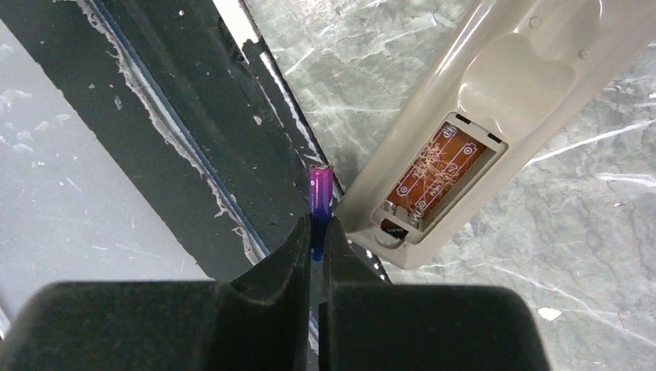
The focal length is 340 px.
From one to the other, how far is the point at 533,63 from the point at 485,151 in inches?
1.26

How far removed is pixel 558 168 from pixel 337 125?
0.303ft

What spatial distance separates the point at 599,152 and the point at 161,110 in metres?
0.193

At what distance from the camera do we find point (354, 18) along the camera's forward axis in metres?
0.126

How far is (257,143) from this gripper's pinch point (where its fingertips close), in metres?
0.053

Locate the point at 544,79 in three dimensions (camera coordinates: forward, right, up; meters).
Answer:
(0.105, 0.066, 0.033)

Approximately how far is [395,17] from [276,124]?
0.069m

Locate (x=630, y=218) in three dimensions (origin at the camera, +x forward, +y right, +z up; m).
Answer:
(0.136, 0.122, -0.014)

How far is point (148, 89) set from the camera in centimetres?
16.1

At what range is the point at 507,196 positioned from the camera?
0.146m

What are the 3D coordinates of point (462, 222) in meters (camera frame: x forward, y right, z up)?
(0.137, 0.053, -0.016)

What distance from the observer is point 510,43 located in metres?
0.102

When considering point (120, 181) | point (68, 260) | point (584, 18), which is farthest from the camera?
point (68, 260)

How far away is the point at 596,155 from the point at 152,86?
19.5 cm

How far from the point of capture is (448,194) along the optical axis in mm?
134

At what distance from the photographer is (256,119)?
0.520ft

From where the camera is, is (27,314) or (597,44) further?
(597,44)

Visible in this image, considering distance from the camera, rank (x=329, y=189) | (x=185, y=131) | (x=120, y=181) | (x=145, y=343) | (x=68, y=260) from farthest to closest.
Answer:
(x=68, y=260), (x=120, y=181), (x=185, y=131), (x=329, y=189), (x=145, y=343)

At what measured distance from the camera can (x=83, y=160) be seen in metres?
0.199

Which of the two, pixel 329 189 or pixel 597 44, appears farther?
pixel 329 189

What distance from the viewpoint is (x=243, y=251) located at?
200mm

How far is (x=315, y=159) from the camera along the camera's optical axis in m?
0.161

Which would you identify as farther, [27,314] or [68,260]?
[68,260]

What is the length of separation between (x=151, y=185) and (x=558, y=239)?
0.697ft

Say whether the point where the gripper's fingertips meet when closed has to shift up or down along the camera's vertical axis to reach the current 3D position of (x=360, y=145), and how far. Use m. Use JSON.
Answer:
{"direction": "up", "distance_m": 0.036}

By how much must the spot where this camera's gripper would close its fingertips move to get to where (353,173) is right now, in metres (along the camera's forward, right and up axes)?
(0.011, 0.015, 0.024)

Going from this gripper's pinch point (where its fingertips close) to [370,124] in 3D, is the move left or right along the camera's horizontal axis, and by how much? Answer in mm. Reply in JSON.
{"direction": "right", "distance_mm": 22}
